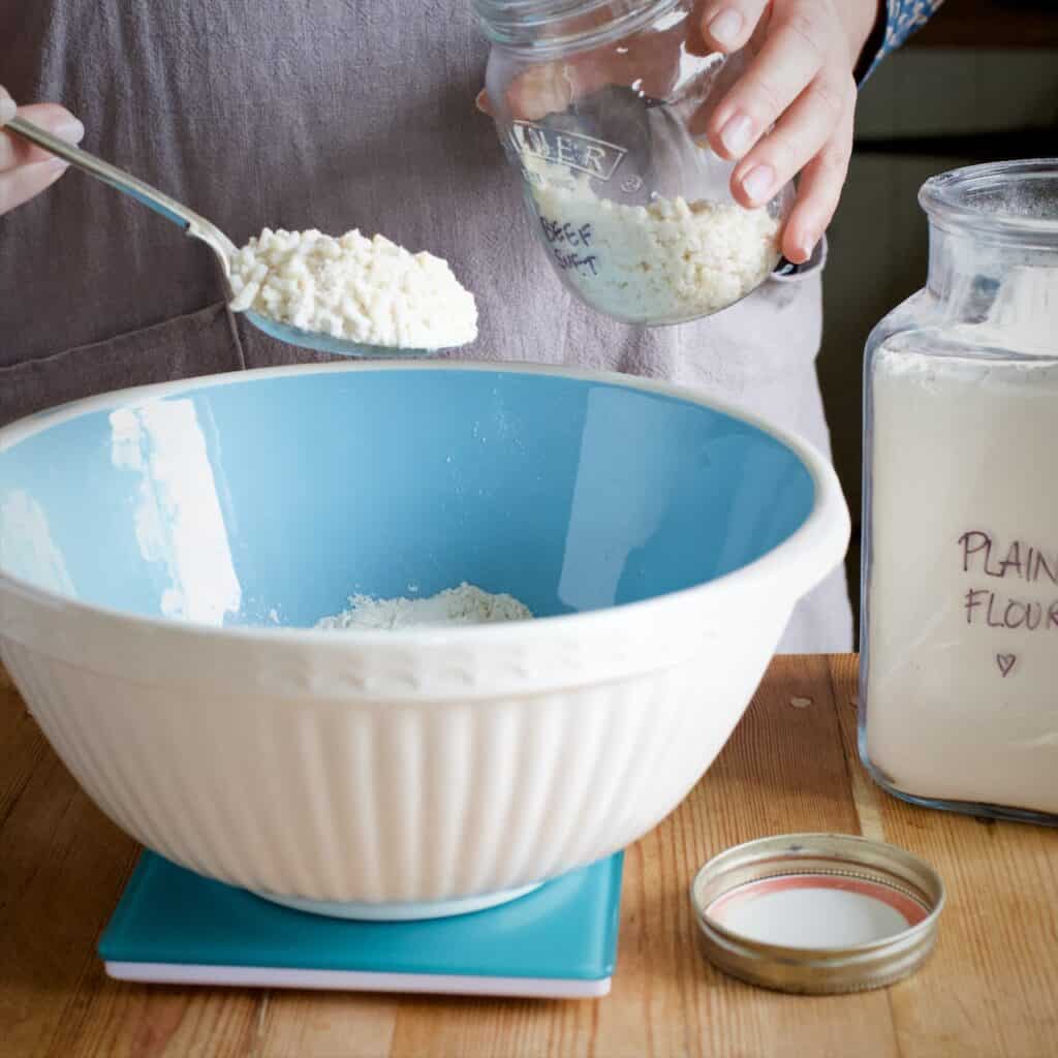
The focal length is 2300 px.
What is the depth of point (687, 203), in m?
0.90
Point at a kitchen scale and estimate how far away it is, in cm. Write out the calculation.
Position in the image: (365, 953)
Endpoints: (102, 935), (615, 943)
Size in pixels = sqrt((615 - 102)^2 + (943 - 935)^2) = 513 px
True size ≈ 17.3 cm
Distance = focal length * true size / size in pixels = 2300 * 17.3 / 513 = 77.6 cm
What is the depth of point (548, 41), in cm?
88.8
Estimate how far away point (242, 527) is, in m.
0.94
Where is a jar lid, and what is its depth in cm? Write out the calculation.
Position in the image: (818, 912)
Endpoints: (695, 910), (938, 914)
Size in pixels = sqrt((938 - 695)^2 + (914 - 910)^2) = 243 px
True size ≈ 8.4 cm
Distance = focal length * true size / size in pixels = 2300 * 8.4 / 243 = 79.5 cm
